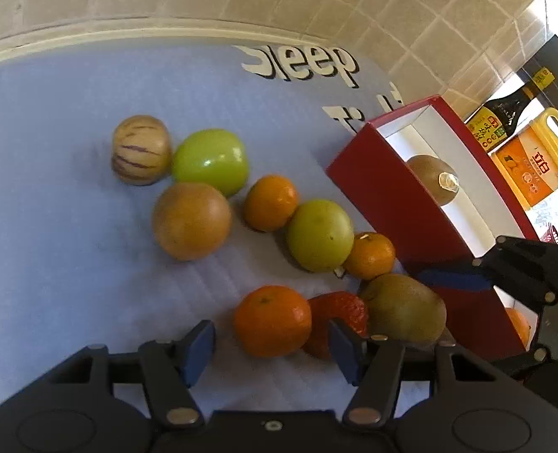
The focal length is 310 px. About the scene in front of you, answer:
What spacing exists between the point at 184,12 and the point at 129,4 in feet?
0.22

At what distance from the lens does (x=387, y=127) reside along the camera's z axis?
28.6 centimetres

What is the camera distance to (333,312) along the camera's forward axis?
6.67 inches

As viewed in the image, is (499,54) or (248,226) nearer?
(248,226)

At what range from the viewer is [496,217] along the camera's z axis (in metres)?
0.37

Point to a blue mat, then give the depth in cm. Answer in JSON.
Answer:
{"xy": [42, 208], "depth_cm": 14.4}

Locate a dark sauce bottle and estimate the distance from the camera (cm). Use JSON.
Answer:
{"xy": [498, 119], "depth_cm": 48.2}

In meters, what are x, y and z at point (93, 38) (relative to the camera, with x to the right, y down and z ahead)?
(-0.175, -0.185, 0.219)

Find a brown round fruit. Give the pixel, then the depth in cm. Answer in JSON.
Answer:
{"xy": [190, 219], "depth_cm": 15.3}

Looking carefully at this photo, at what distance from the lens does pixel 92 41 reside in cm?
21.9

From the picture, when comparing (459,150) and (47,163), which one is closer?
(47,163)

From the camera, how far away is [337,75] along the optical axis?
373 millimetres

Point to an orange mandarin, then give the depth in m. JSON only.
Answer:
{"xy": [271, 320], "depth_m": 0.144}

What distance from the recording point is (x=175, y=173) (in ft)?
0.60

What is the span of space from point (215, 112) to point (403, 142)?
0.792 ft

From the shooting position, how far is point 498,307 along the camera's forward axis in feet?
0.68

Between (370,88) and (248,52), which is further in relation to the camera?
(370,88)

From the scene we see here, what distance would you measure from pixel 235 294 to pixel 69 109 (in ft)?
0.60

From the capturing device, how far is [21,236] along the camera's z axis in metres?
0.13

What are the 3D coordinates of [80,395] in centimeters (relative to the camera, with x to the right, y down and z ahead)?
(-4.8, 4.0, 5.6)

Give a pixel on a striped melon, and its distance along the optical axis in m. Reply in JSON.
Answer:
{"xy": [141, 149], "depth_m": 0.167}

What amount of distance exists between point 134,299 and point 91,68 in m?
0.20

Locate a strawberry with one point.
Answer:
(338, 314)
